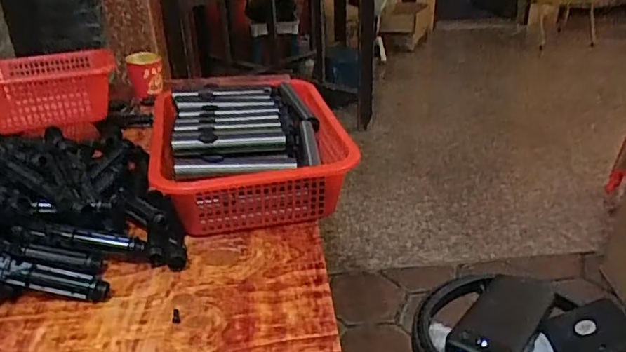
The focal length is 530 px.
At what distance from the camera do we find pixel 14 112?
823mm

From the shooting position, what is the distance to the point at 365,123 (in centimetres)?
263.7

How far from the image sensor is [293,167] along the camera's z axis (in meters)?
0.621

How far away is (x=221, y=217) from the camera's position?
63.9 centimetres

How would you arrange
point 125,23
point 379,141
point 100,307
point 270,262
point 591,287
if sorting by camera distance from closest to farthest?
point 100,307
point 270,262
point 591,287
point 125,23
point 379,141

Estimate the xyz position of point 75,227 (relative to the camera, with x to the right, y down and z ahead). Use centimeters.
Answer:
(-26.7, 5.8, 60.1)

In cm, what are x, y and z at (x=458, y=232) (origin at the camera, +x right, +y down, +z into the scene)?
(47.6, 18.5, 174.6)

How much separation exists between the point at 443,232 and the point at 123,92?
111.0 cm

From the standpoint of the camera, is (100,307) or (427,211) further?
(427,211)

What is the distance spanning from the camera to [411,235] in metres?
1.744

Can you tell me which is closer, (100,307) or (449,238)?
(100,307)

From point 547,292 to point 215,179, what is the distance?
1.364 feet

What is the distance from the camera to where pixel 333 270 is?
1582 millimetres

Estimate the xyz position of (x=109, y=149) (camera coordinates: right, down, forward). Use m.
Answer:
(-0.292, -0.038, 0.769)

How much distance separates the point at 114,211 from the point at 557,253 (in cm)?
143.8

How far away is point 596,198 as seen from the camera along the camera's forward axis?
1.912 metres

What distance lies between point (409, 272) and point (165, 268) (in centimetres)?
109.5

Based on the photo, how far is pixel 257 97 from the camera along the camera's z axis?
81.1 centimetres

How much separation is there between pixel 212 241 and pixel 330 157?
0.195 metres

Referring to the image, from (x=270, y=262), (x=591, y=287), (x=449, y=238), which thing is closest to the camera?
(x=270, y=262)

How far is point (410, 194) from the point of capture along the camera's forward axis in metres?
1.956

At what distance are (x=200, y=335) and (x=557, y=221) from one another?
158.6 cm
